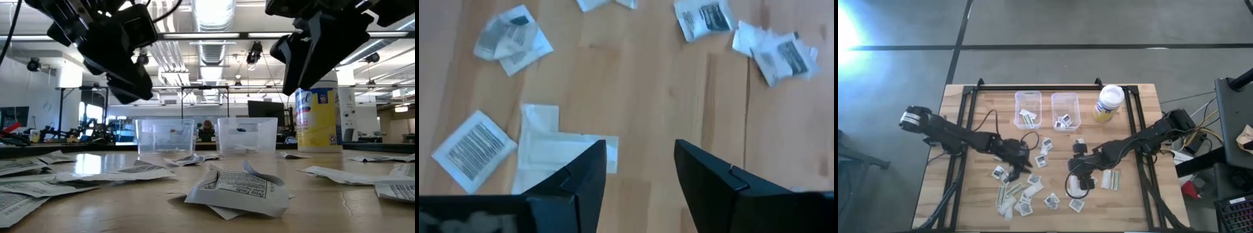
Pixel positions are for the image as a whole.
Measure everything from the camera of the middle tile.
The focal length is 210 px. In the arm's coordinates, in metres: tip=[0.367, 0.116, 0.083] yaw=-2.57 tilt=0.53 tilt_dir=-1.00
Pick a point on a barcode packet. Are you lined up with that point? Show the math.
Barcode packet: at (474, 150)
Going straight down, the gripper lands at: (636, 151)
Gap right in the image ≈ -0.147 m
Gap up in the image ≈ -0.001 m
Image right, in the arm's axes = (cos(yaw), sin(yaw)) = (cos(-2.57), sin(-2.57)) = (-0.841, -0.541)
Image up, in the arm's axes = (-sin(yaw), cos(yaw)) = (0.541, -0.841)
Move = gap right * image right + gap up * image up = -0.147 * (-0.841, -0.541) + (-0.001) * (0.541, -0.841) = (0.123, 0.080) m
New position = tip + move = (0.367, 0.116) + (0.123, 0.080) = (0.490, 0.196) m
Length of the move = sqrt(0.123^2 + 0.080^2) = 0.147 m
Lined up (within 0.02 m)? 0.147 >= 0.02, so no
